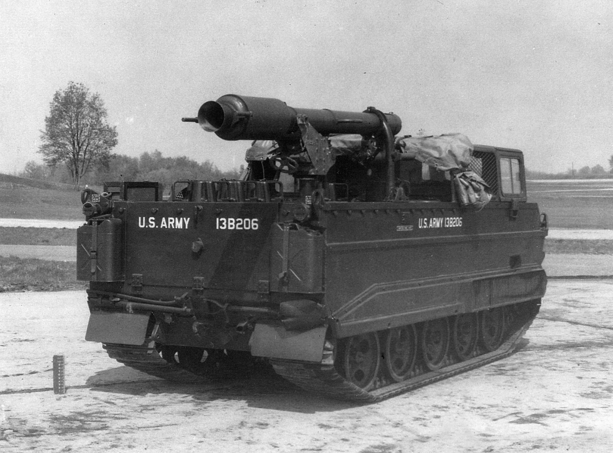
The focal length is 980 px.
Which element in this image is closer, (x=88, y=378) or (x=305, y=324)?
(x=305, y=324)

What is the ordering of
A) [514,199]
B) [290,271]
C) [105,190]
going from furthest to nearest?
[514,199]
[105,190]
[290,271]

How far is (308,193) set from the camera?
8.95 metres

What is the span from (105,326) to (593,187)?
6356 cm

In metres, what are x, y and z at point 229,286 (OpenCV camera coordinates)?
(-0.73, 0.57, 9.20)

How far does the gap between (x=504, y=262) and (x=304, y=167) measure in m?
3.88

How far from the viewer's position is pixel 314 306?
8.66 meters

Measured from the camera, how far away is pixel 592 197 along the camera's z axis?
57594mm

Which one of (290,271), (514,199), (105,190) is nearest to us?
(290,271)

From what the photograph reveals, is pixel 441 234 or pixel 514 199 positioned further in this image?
pixel 514 199

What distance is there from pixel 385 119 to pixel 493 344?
3.82 metres

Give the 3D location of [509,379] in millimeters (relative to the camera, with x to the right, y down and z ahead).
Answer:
(2257, 1693, 10836)

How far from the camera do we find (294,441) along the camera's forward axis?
7.88 metres

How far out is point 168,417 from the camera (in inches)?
343

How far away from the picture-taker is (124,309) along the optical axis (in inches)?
382

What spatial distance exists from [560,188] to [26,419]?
6224 centimetres

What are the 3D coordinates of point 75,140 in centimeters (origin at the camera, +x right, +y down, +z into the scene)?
(-1522, -568, 6438)

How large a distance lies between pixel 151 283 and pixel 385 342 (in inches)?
97.2

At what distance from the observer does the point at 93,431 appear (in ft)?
26.7

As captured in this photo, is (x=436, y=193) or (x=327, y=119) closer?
(x=327, y=119)

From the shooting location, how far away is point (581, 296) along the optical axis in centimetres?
1856

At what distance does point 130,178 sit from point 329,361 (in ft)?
16.0

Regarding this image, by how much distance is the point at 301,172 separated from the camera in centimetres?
964
